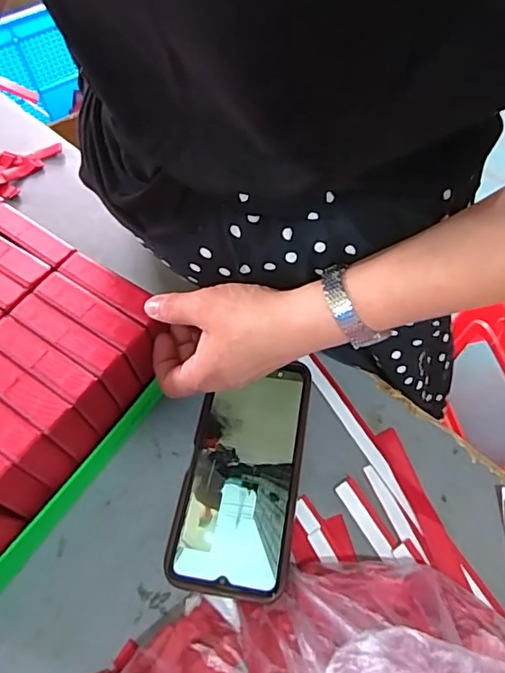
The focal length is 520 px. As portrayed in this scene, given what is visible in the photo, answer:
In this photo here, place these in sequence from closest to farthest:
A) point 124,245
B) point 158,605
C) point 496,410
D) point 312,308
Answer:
point 312,308 < point 158,605 < point 124,245 < point 496,410

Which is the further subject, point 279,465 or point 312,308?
point 279,465

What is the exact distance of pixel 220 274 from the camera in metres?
0.34

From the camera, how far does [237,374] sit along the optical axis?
0.33 metres

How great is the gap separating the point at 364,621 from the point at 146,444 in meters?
0.20

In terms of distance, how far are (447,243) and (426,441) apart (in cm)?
18.5

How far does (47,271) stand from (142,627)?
0.25m

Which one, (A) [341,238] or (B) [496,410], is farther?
(B) [496,410]

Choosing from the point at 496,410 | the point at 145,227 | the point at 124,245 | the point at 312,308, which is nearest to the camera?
the point at 312,308

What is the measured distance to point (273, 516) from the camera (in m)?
0.38

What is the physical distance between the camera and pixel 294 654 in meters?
0.32

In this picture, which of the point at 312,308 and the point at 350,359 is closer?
the point at 312,308

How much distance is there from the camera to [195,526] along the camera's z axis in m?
0.38

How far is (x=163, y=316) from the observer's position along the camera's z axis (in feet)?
1.15

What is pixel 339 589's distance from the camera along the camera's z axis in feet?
1.08

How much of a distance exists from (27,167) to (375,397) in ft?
1.51

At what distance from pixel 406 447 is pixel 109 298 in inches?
9.69

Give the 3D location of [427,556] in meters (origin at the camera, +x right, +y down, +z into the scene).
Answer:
(0.118, 0.145, 0.366)

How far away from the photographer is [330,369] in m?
0.43

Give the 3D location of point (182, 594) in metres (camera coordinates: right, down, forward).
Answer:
(-0.045, 0.166, 0.370)

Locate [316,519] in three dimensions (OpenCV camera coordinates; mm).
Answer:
(46, 125, 382)

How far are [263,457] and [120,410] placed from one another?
110 mm

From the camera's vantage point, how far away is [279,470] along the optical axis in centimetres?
39.0
